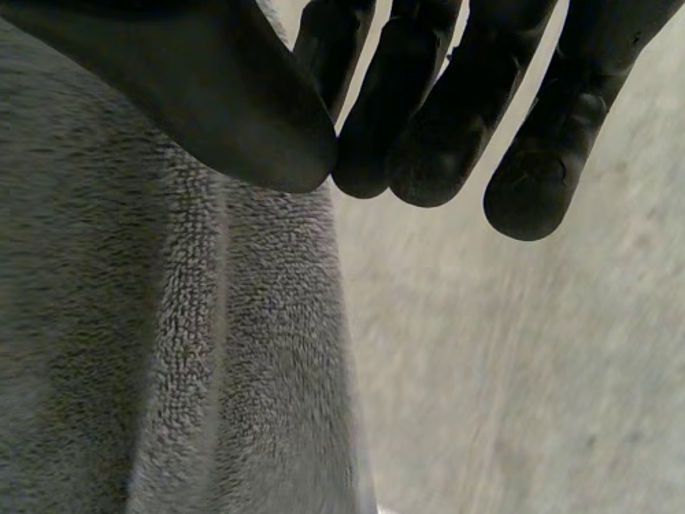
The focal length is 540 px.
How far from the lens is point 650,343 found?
1.653 ft

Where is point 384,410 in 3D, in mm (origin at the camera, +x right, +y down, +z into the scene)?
(49, 180, 640)

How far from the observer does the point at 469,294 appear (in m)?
0.599

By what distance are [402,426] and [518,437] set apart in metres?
0.133

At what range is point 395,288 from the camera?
2.125ft

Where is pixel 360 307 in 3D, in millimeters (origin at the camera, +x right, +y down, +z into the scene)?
(23, 62, 669)

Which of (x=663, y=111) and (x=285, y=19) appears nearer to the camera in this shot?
(x=663, y=111)

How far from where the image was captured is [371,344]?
657 mm

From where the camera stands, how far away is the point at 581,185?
549 millimetres

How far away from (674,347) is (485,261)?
0.649 ft

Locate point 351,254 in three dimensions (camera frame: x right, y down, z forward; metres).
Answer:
(0.012, -0.004, 0.684)

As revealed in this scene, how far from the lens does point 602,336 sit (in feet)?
1.724

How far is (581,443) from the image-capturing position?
0.527 metres

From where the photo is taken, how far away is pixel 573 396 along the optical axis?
535 millimetres

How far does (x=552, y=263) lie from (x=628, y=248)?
73 mm

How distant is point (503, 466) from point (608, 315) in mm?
190

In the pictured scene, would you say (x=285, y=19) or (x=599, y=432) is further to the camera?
(x=285, y=19)

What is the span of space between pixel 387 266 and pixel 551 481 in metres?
0.289

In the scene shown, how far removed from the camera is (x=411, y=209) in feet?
2.115

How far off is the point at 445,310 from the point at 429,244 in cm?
7.8
